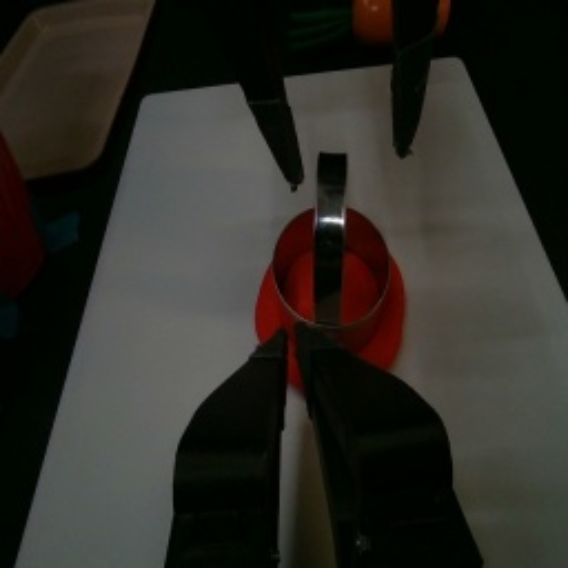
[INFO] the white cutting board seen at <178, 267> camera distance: 20.7 centimeters
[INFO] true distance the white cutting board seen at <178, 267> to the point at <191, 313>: 2.8 centimeters
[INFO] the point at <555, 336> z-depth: 16.3 centimeters
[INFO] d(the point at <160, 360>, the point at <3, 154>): 12.0 centimeters
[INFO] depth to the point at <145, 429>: 16.5 centimeters
